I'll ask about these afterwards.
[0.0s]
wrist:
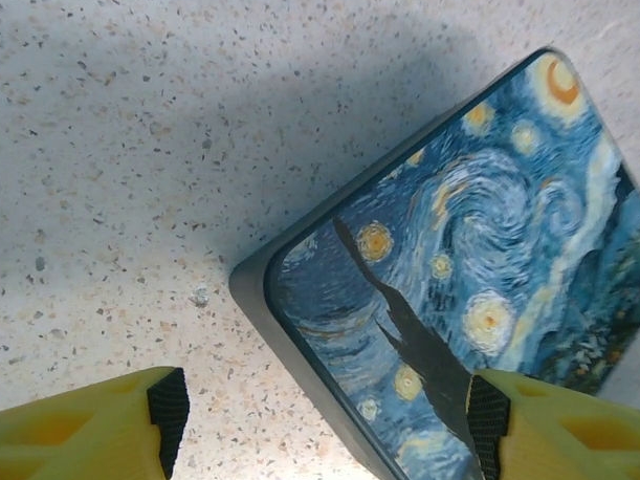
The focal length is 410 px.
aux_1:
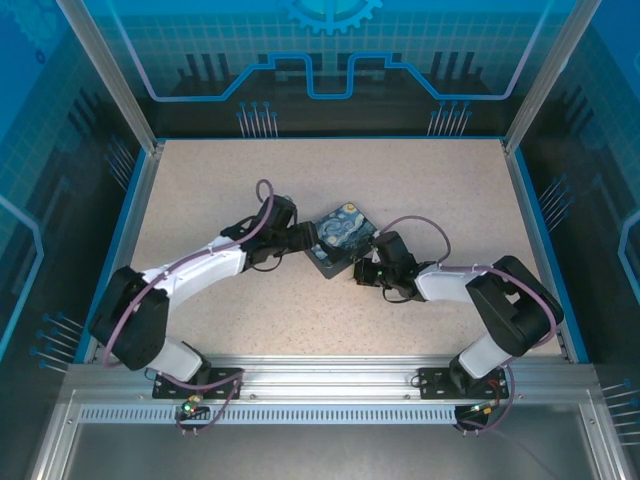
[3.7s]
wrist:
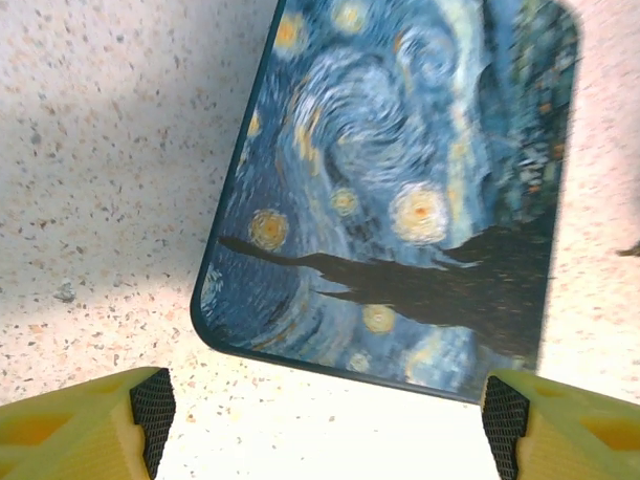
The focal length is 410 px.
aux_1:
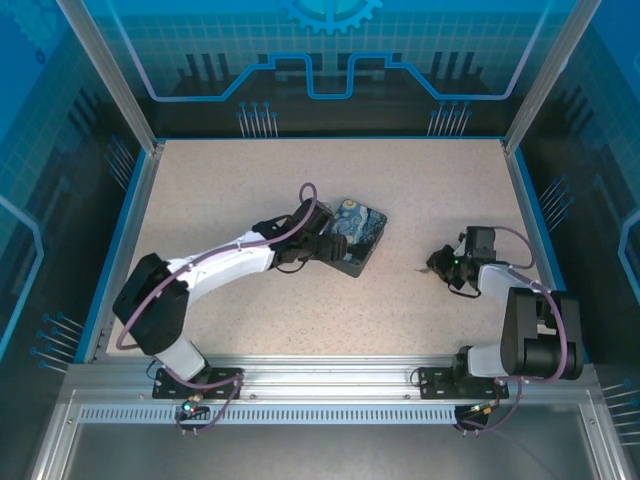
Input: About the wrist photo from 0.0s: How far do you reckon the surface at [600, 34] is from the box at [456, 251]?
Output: 0.295 m.
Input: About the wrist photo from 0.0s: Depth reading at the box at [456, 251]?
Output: 0.146 m.
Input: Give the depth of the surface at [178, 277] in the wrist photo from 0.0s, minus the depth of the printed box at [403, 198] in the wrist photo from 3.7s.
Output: 0.036 m.
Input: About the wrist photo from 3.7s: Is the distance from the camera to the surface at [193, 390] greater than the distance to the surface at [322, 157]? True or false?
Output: True.
